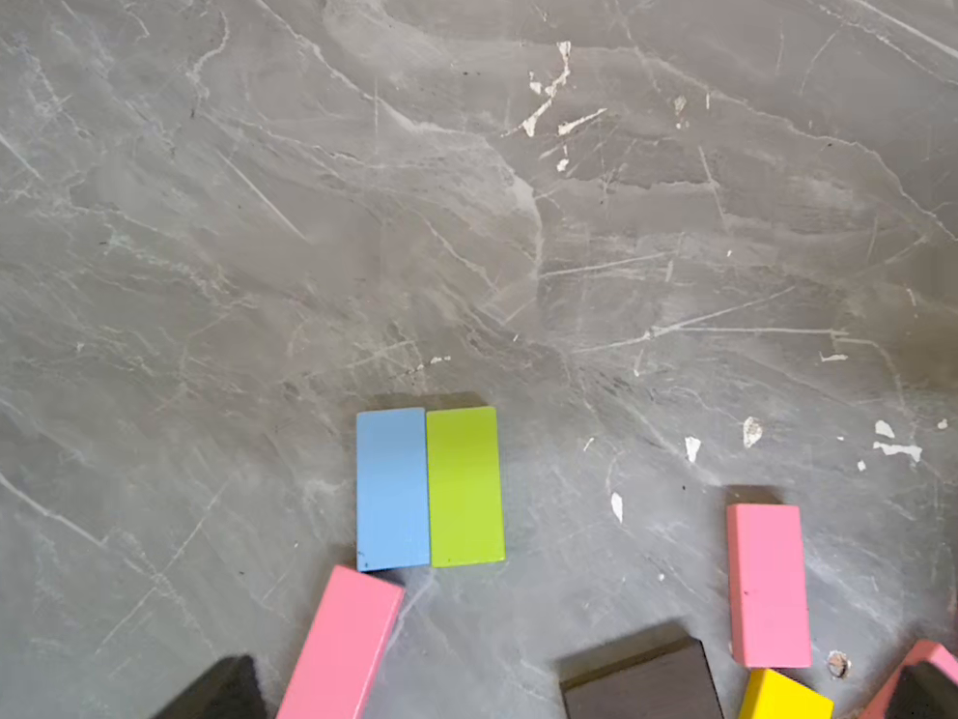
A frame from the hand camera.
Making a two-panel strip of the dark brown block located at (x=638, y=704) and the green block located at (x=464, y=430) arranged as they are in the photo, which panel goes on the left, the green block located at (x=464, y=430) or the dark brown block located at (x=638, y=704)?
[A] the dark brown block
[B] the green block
B
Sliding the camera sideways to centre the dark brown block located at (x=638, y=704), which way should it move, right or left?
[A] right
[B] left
A
